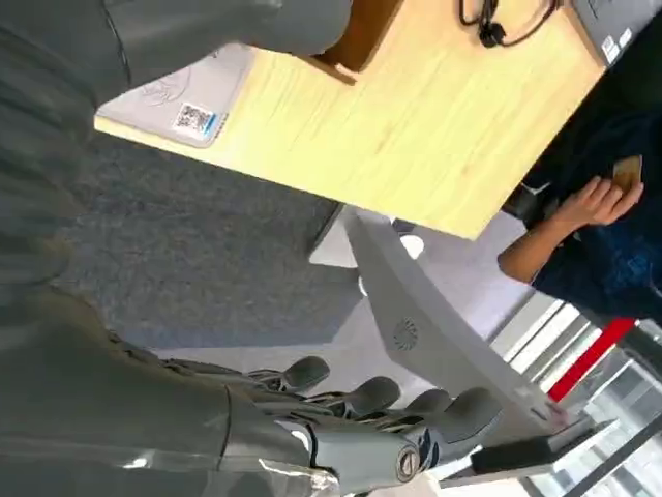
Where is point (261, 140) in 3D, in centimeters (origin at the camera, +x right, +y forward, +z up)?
(-6.0, 39.8, 9.5)

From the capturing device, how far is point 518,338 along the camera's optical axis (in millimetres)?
3041

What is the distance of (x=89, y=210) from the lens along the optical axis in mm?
1184

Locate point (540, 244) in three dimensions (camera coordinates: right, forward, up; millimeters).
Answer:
(397, 817, 7)

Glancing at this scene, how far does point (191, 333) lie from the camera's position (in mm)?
1666

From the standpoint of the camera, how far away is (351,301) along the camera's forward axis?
2036mm

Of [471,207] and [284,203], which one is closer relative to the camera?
[471,207]

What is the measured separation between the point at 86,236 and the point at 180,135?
1.044 m

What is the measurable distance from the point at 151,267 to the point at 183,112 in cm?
116.1

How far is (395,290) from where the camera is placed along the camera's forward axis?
1412 millimetres

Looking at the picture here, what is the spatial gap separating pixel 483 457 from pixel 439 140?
0.905 metres

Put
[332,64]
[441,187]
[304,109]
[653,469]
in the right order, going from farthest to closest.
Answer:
[653,469] > [441,187] > [304,109] > [332,64]

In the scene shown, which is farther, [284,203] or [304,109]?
[284,203]

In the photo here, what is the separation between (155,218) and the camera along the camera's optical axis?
128.7 cm

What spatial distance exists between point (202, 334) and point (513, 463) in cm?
114.7

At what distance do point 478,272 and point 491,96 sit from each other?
6.627ft

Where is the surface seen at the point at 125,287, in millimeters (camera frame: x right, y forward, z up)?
(-609, 1387, -116)

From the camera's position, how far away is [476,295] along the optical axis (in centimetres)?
257.3

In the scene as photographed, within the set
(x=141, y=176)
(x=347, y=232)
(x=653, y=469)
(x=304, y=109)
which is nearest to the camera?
(x=304, y=109)

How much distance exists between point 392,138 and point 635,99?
58.2 cm

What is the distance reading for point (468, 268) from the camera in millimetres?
2307

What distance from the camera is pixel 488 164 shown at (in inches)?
23.09

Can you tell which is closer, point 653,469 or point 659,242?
point 659,242
